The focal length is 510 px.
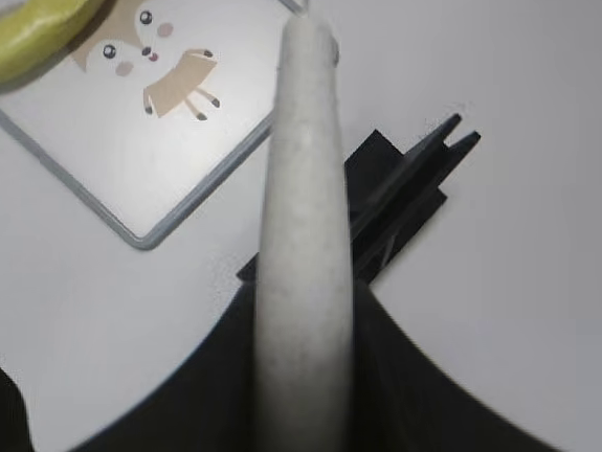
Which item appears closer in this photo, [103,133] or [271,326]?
[271,326]

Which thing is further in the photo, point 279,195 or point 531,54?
point 531,54

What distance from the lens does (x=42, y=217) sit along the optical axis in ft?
1.261

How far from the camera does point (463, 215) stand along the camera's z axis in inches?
15.96

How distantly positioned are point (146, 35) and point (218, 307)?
215 mm

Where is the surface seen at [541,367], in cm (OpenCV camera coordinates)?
(18.7, 11.0, 40.2)

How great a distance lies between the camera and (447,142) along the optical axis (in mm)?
407

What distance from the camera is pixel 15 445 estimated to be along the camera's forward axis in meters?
0.373

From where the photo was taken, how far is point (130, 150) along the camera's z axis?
38.8 centimetres

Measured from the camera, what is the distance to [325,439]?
0.288 ft

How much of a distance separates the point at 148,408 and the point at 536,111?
418 millimetres

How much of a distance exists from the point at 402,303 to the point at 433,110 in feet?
0.512

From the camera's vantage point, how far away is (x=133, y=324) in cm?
38.4

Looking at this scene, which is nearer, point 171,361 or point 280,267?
point 280,267

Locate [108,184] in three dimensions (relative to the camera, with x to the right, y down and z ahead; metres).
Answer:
(-0.143, -0.031, 0.386)

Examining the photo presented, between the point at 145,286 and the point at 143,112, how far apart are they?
0.429 feet

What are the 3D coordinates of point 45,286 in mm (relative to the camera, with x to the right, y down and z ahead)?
(-186, 44, 381)

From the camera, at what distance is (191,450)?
62 millimetres

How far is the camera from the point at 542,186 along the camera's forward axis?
1.345ft

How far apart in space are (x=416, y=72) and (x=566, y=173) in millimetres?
146

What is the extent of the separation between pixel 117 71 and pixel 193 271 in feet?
0.531
